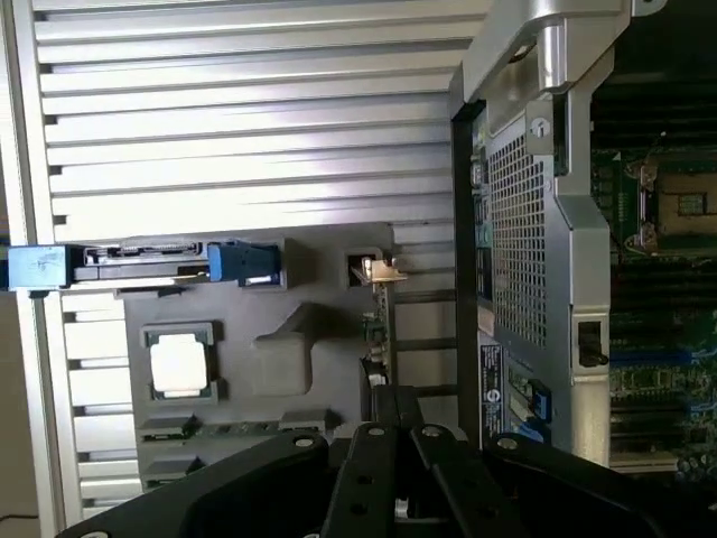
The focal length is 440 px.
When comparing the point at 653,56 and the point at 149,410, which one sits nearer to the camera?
the point at 653,56

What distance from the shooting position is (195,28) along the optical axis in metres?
0.337

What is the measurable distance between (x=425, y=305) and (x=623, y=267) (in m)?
0.155

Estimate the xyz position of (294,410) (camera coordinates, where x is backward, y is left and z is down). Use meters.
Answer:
(-0.349, 0.051, 0.108)

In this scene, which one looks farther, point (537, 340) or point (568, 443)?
point (537, 340)

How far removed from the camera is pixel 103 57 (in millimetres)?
339

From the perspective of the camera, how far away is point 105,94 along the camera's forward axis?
13.42 inches

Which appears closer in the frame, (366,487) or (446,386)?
(366,487)

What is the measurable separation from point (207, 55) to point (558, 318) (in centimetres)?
31.3

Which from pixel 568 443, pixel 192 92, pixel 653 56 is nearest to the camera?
pixel 568 443

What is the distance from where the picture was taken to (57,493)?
1.184 feet

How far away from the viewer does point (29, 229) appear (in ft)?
1.145

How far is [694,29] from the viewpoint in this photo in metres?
0.252

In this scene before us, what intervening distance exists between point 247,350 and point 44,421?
0.178 m

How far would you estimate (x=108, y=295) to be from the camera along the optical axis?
1.153 ft

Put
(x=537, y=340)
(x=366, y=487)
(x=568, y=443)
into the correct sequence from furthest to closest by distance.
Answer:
(x=537, y=340), (x=568, y=443), (x=366, y=487)

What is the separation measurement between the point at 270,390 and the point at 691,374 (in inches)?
13.16

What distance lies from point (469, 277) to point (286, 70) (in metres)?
0.212

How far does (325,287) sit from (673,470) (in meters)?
0.310

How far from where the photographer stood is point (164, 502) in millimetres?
79

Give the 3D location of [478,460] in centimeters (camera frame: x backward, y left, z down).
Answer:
(-9.3, -2.6, 3.9)

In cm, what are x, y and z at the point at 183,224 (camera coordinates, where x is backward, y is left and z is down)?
(-34.9, 13.9, -3.9)

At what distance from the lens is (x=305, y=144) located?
0.343 metres
